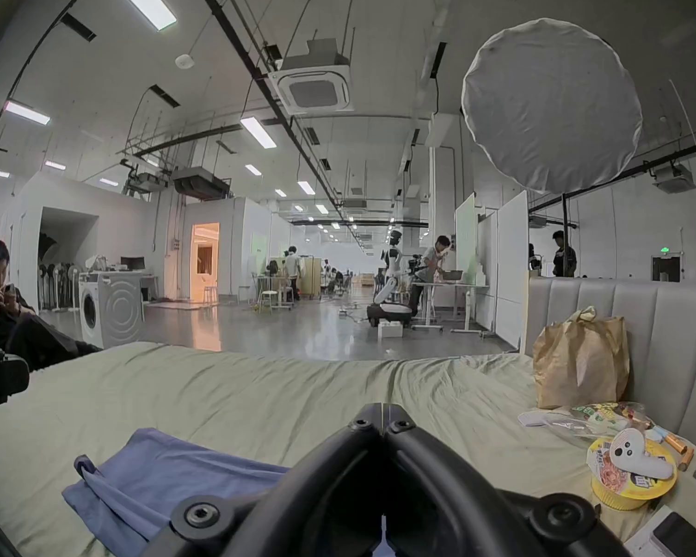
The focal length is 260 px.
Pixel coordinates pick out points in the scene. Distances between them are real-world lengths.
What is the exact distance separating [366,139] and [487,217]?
14.402 feet

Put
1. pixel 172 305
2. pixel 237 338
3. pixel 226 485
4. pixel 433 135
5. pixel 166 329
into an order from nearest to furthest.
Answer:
pixel 226 485 < pixel 237 338 < pixel 166 329 < pixel 433 135 < pixel 172 305

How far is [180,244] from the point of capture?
681.7 centimetres

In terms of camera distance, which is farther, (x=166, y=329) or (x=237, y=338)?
(x=166, y=329)

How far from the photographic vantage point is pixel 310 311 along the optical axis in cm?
567.2

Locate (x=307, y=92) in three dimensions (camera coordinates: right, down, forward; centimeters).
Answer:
(-62.5, -249.8, 298.8)

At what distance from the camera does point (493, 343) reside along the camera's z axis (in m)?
2.880

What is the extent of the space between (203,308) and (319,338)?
3765mm

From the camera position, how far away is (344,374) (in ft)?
2.860

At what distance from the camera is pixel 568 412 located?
0.423m

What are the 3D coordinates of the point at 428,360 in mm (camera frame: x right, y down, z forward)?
(324, 333, 992)

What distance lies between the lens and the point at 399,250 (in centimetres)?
423.6

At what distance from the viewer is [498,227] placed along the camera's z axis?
3093mm

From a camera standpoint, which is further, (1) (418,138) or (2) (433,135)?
(1) (418,138)

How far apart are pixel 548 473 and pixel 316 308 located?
5.759 metres

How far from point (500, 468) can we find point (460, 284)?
3.583m

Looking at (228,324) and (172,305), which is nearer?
(228,324)

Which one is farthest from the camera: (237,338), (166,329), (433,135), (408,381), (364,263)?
(364,263)

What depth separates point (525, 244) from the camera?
2.290 metres

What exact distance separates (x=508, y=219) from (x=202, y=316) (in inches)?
216.93

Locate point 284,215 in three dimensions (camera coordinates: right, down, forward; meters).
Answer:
(-1.977, -1.929, 7.827)

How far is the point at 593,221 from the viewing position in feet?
16.485

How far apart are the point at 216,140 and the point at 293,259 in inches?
158.15
